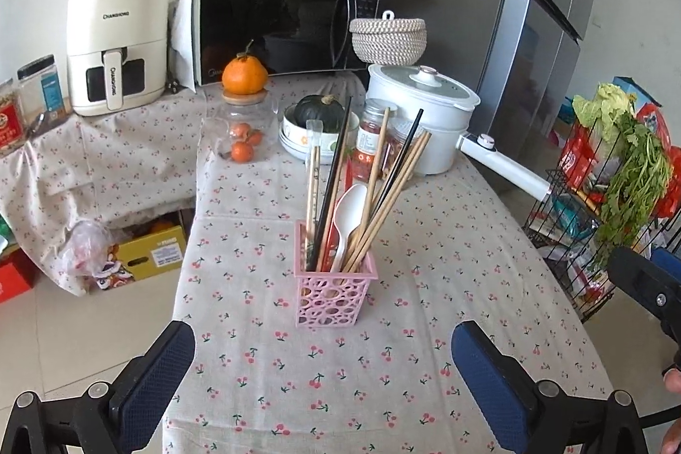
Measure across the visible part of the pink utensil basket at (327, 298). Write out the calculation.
True size ≈ 7.7 cm
Edges: (294, 274), (377, 274)
Size in pixels = 377 − 294 = 83 px
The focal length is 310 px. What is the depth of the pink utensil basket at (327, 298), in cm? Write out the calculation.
Distance = focal length × true size / size in pixels = 310 × 7.7 / 83 = 28.8 cm
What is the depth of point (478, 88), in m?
0.684
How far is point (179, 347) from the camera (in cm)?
9.4
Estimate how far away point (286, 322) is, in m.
0.348
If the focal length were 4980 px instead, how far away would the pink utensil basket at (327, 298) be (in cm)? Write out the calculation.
Distance = focal length × true size / size in pixels = 4980 × 7.7 / 83 = 462.0 cm
